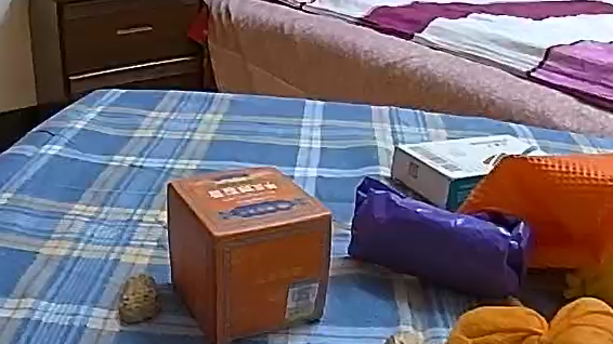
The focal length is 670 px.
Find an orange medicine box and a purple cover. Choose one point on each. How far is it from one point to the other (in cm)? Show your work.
Orange medicine box: at (249, 242), depth ≈ 21.6 cm
Purple cover: at (429, 242), depth ≈ 25.6 cm
Gap in the image plane ≈ 6.9 cm
Depth gap = 25.6 − 21.6 = 4.0 cm
Total distance = √(gap in the image plane² + depth gap²) = √(6.9² + 4.0²) = 8.0 cm
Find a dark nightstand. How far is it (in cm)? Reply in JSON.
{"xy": [92, 32], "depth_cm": 157.4}
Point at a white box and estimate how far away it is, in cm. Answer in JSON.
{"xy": [441, 174], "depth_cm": 32.4}
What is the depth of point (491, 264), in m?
0.25
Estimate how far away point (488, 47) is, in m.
1.11
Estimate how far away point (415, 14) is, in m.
1.29
